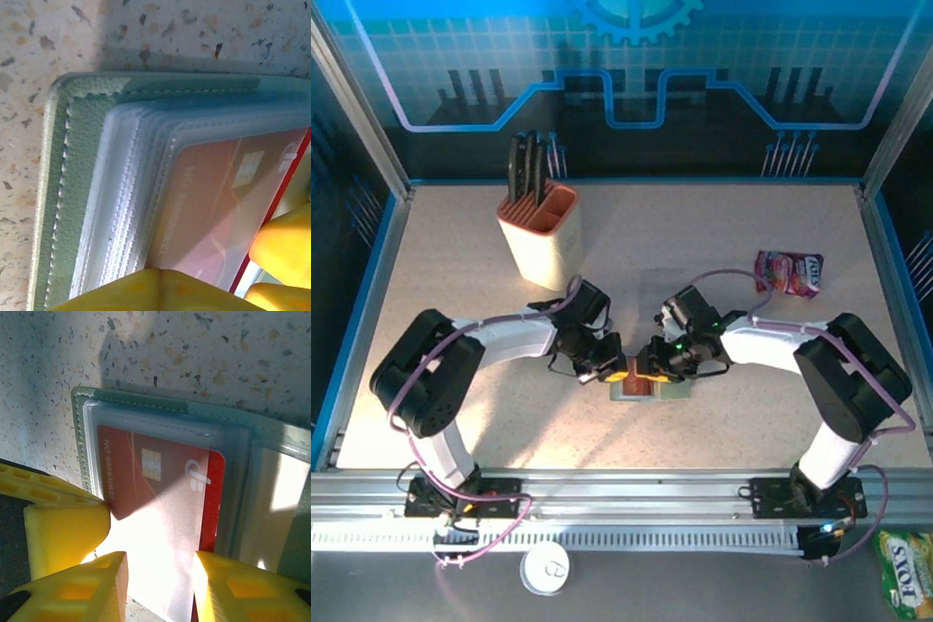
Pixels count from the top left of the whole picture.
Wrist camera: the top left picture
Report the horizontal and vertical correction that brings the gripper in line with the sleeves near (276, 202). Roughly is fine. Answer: Right by 4 cm; up by 1 cm.
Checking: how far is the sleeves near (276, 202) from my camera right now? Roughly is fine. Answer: 12 cm.
